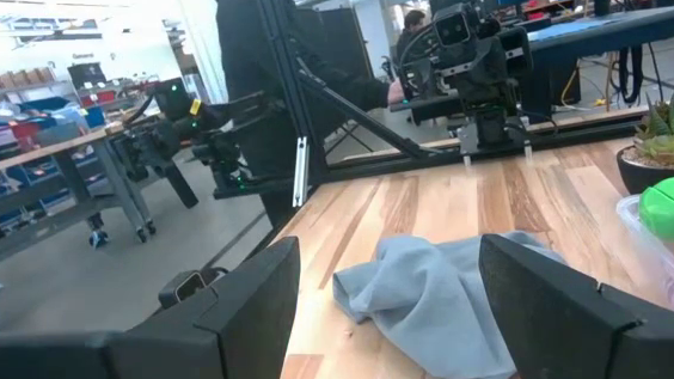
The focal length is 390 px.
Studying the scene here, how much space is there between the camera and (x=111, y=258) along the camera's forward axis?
10.607 ft

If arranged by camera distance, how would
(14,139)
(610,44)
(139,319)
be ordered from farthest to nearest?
(14,139), (139,319), (610,44)

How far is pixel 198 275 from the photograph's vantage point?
0.476 metres

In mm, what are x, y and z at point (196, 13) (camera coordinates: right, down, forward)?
(-1561, -1961, 4343)

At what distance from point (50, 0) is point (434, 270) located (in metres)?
5.304

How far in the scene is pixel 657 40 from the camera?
0.929 m

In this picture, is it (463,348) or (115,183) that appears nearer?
(463,348)

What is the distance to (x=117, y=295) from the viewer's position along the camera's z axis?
2557 mm

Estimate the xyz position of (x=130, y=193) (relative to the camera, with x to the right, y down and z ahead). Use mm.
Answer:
(-1797, 30, 3457)

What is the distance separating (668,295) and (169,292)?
0.482 meters

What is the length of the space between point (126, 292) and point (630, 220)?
286.3cm

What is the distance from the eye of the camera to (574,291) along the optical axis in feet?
0.224

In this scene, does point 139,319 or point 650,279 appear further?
point 139,319

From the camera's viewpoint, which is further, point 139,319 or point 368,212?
point 139,319

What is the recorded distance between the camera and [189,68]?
16.163 ft

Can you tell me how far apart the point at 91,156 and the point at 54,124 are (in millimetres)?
824

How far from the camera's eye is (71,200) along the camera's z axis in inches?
142.61

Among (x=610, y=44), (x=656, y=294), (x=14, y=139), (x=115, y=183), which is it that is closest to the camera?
(x=656, y=294)

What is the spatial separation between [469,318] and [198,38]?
4.812 meters

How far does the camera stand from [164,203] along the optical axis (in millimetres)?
4420

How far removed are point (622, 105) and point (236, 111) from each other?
136.7cm

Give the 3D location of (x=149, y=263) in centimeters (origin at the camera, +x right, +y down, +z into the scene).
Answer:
(-138.1, 54.8, 293.4)

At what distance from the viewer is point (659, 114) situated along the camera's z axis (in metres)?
0.423
